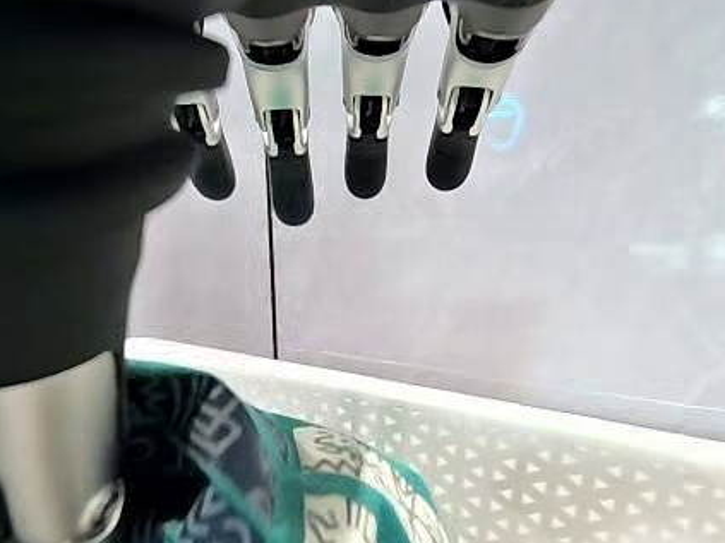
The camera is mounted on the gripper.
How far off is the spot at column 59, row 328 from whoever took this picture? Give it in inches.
2.5 in
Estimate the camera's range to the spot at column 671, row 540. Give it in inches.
11.5 in
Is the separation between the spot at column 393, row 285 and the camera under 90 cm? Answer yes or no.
Yes
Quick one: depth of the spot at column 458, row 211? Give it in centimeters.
56.6 cm
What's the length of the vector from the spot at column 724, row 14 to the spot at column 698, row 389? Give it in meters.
0.322 m
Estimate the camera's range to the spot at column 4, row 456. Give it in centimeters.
6.6 cm
